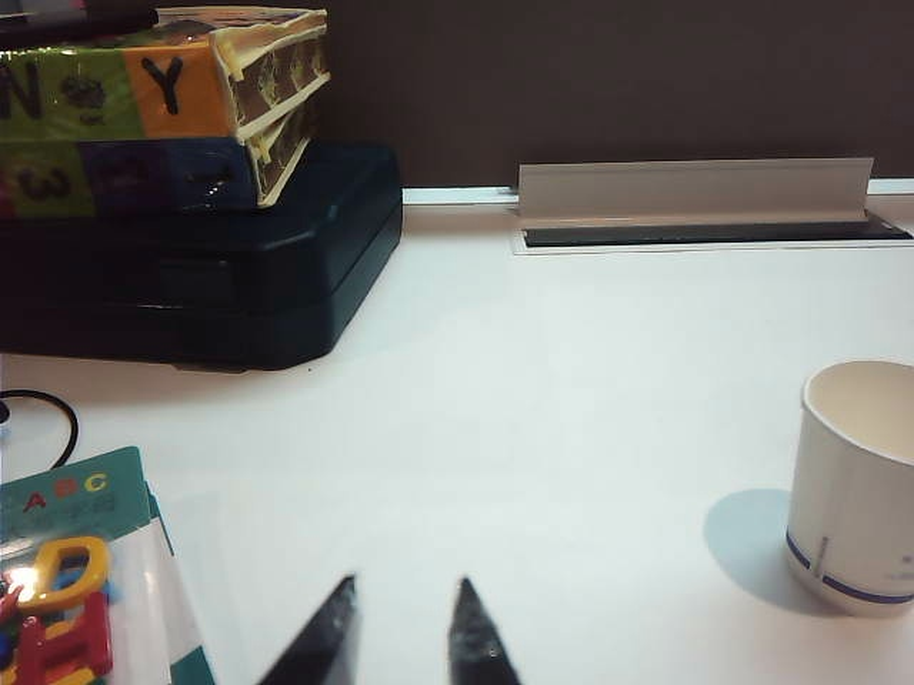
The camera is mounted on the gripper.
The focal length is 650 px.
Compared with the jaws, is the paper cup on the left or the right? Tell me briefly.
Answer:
Aligning the TCP with the paper cup requires a shift to the right.
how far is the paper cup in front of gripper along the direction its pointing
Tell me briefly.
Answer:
To be level with the paper cup, the gripper must still advance 118 mm.
